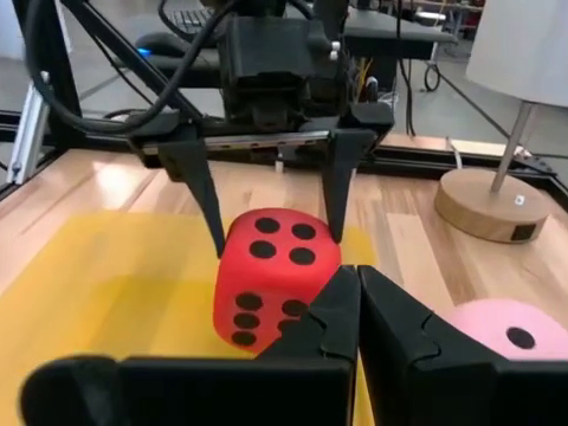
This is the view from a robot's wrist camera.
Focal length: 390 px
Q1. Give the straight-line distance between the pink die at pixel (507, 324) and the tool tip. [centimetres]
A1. 18.2 cm

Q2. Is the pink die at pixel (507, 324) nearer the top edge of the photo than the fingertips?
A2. No

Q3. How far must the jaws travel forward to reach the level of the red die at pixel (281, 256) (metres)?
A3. 0.121 m

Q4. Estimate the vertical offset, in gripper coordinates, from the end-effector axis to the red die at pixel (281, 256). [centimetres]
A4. Down 5.4 cm

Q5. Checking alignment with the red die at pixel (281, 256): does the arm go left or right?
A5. Left

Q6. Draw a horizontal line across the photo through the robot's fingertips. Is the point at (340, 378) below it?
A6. Yes

